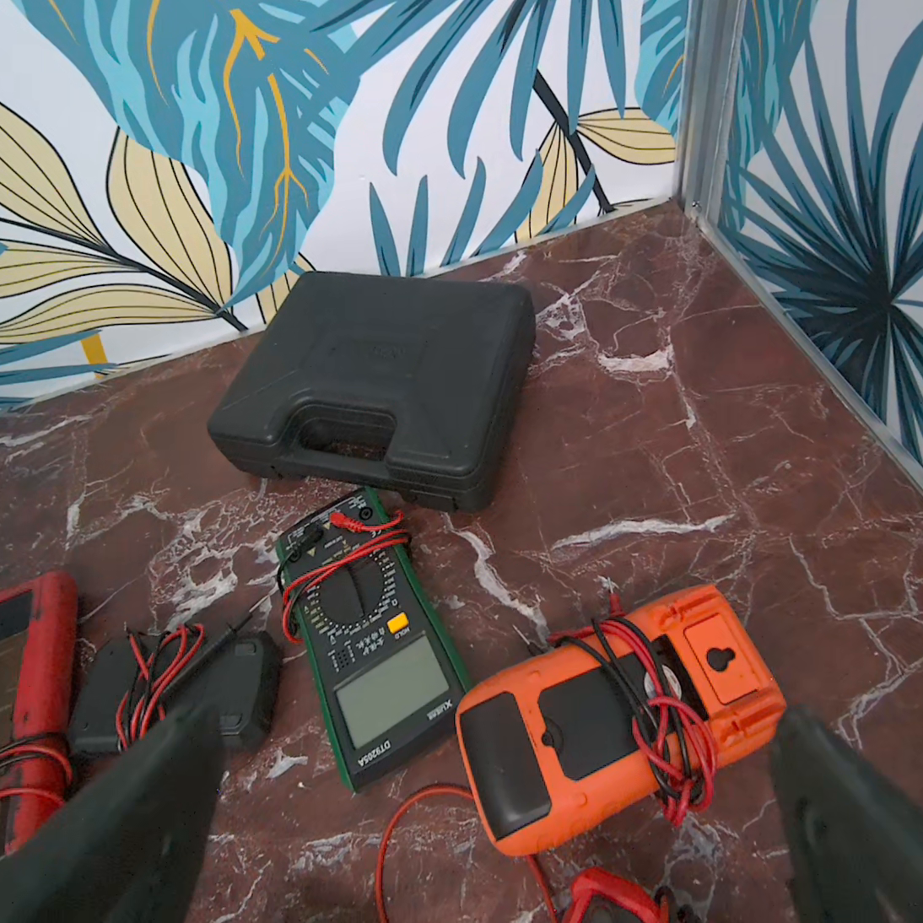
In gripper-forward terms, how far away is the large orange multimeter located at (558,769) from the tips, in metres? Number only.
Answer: 0.119
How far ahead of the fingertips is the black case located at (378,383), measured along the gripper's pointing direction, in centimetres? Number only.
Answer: 34.4
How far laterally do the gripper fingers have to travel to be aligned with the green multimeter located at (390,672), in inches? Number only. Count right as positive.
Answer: -2.4
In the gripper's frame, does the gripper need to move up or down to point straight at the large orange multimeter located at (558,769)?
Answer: down
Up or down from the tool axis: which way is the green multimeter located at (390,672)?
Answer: down
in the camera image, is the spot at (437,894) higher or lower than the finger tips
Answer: Lower.
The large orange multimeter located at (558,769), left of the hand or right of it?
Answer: right
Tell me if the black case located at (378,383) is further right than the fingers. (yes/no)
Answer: No.
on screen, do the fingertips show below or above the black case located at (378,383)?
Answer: Below.
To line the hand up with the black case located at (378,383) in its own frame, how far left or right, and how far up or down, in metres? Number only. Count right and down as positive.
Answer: (-0.088, 0.094)
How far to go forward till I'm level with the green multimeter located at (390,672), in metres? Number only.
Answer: 0.185
